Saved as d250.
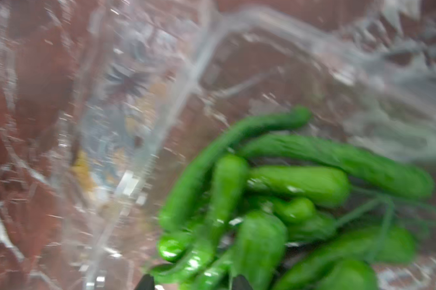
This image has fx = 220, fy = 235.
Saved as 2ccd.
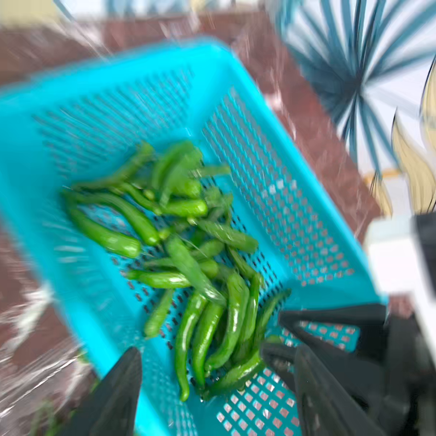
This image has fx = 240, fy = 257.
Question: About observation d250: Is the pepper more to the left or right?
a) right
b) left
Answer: a)

